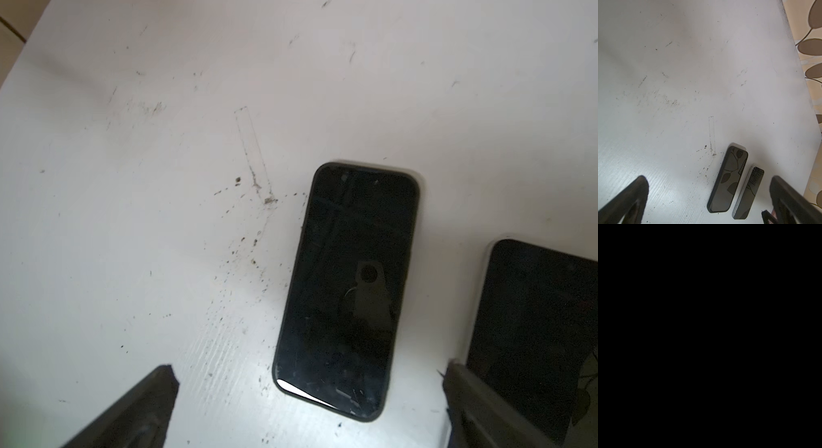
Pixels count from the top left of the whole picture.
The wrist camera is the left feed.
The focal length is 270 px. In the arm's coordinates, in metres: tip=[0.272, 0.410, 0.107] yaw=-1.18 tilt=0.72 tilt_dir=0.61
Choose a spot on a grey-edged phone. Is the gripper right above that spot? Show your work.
Grey-edged phone: pixel (545, 338)
Where the gripper would land: (332, 341)
Error right in the picture ≈ 0.123 m
Error up in the picture ≈ 0.004 m
Picture right, in the arm's axes = (cos(yaw), sin(yaw)) = (cos(-1.18), sin(-1.18)) = (0.381, -0.925)
Picture up, in the arm's axes = (-sin(yaw), cos(yaw)) = (0.925, 0.381)
Move = error right · picture right + error up · picture up = 0.123 · (0.381, -0.925) + 0.004 · (0.925, 0.381) = (0.051, -0.112) m
New position = tip + move = (0.272, 0.410) + (0.051, -0.112) = (0.323, 0.298) m
Distance to move = √(0.051² + (-0.112)²) = 0.123 m
Lined up (within 0.02 m)? 0.123 ≥ 0.02, so no
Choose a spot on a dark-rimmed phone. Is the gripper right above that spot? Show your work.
Dark-rimmed phone: pixel (348, 289)
Where the gripper would land: (332, 341)
Error right in the picture ≈ 0.012 m
Error up in the picture ≈ 0.032 m
Picture right, in the arm's axes = (cos(yaw), sin(yaw)) = (cos(-1.18), sin(-1.18)) = (0.381, -0.925)
Picture up, in the arm's axes = (-sin(yaw), cos(yaw)) = (0.925, 0.381)
Move = error right · picture right + error up · picture up = 0.012 · (0.381, -0.925) + 0.032 · (0.925, 0.381) = (0.034, 0.001) m
New position = tip + move = (0.272, 0.410) + (0.034, 0.001) = (0.306, 0.411) m
Distance to move = √(0.034² + 0.001²) = 0.034 m
Lined up (within 0.02 m)? 0.034 ≥ 0.02, so no
